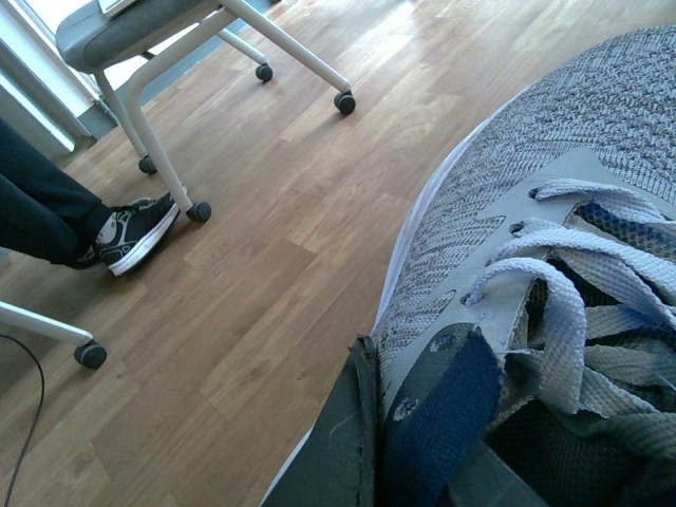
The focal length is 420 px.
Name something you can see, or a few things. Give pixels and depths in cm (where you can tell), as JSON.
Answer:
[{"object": "seated person", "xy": [42, 217], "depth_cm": 83.9}, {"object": "grey knit lace-up sneaker", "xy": [528, 211]}]

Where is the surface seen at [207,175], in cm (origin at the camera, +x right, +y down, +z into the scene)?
(-37.9, -24.3, 122.5)

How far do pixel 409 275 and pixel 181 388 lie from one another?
76.7 centimetres

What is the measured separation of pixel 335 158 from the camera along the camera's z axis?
1.04m

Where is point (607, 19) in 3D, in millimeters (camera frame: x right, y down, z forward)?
(640, -567, 989)

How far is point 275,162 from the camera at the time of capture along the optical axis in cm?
114.2

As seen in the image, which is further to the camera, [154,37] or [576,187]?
[154,37]

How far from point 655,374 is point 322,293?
712 mm

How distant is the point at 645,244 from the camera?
0.298 feet

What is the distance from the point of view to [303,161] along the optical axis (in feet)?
3.58

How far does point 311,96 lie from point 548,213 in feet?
4.26

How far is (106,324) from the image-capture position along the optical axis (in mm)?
970

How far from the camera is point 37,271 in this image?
123.5cm

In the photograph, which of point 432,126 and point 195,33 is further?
point 432,126

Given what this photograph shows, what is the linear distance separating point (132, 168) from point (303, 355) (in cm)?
109.3

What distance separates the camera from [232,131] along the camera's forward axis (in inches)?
53.03

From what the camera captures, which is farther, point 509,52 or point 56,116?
point 56,116

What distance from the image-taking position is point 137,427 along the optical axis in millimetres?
760
